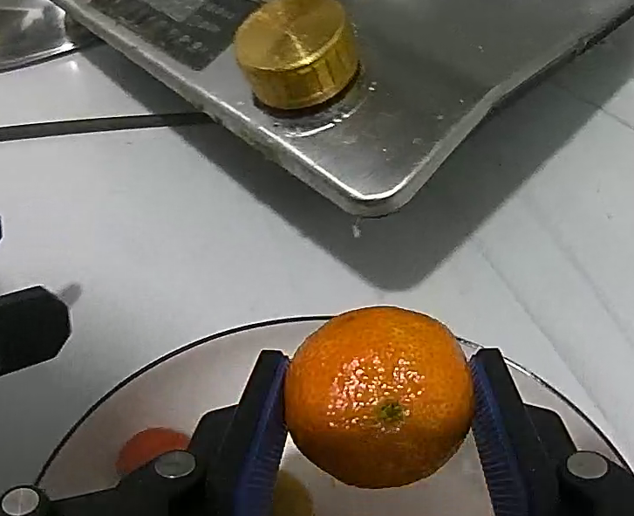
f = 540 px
Comparing how far the spot at (146, 99) and the spot at (372, 208) are from the camera, the farther is the spot at (146, 99).
The spot at (567, 264) appears at a camera distance of 21.0 cm.
In this image, the depth of the spot at (48, 257) is roughly 22.8 cm.
The camera sees the spot at (318, 235) at a depth of 22.8 cm.
The camera sees the spot at (623, 31) at a depth of 34.9 cm.
From the lens, the spot at (376, 420) is about 9.8 cm away.
